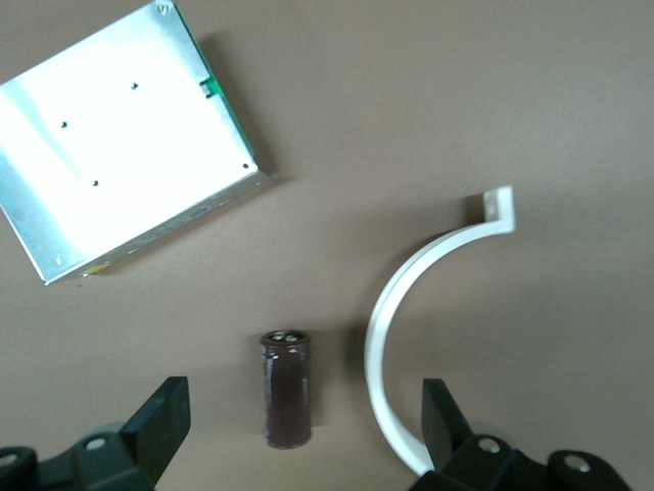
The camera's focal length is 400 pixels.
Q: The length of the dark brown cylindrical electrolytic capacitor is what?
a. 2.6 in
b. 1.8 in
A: a.
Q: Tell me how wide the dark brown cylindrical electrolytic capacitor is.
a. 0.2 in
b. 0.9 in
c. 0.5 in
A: b.
